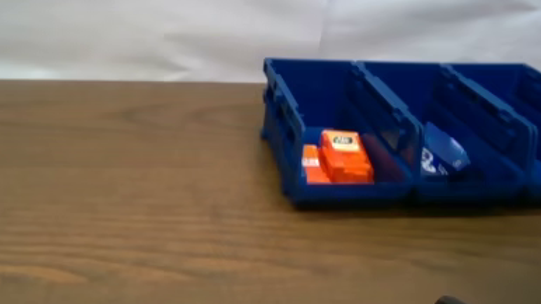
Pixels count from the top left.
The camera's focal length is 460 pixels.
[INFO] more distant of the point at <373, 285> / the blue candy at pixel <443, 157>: the blue candy at pixel <443, 157>
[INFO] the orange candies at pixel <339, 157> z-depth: 0.42 m
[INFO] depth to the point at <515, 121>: 0.42 m
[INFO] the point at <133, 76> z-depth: 0.58 m
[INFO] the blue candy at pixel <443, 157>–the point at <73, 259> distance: 0.34 m
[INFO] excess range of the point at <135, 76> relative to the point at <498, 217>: 0.15 m
